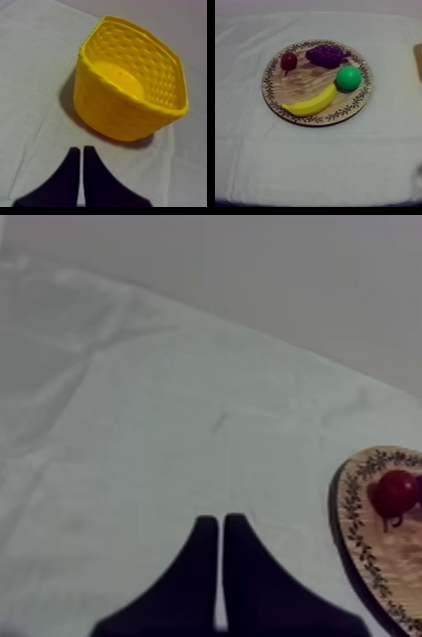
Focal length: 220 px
<question>Figure out whether the basket at (130, 82) or pixel (96, 35) is nearer the camera.</question>
<answer>pixel (96, 35)</answer>
<question>I want to know how far pixel (35, 27) is from the camera. Use cm. A rough figure will do.</question>
<answer>45 centimeters</answer>
<question>In this picture, how far from the camera is pixel (81, 132) in cm? A rough figure will do.</question>
<answer>32 centimeters</answer>
<question>How far would I have to move to get from the basket at (130, 82) to pixel (136, 109) in a straight line in cm? A rough figure will do.</question>
<answer>18 centimeters</answer>
<question>Which lies at a shorter distance from the camera: pixel (112, 37) or pixel (136, 109)?</question>
<answer>pixel (136, 109)</answer>
<question>Could you check which is nearer to the camera, pixel (64, 97) or pixel (43, 18)?</question>
<answer>pixel (64, 97)</answer>
<question>How far does pixel (64, 97) sit from pixel (35, 27) in cm? A rough figure will do.</question>
<answer>21 centimeters</answer>
